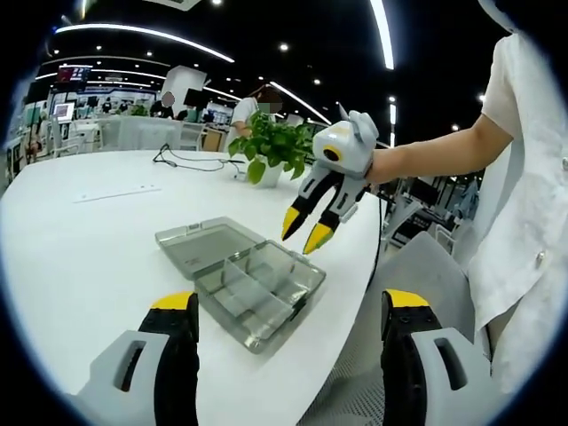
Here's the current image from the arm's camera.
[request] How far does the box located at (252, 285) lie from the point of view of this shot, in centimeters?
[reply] 21.4 centimeters.
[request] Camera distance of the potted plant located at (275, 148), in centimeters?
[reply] 67.4 centimeters.
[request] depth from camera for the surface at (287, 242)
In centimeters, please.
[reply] 42.0 centimeters.
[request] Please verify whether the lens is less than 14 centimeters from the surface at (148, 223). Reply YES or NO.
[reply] NO.
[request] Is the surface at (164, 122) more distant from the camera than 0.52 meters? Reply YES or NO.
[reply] YES.
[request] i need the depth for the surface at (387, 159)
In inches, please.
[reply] 9.8 inches.
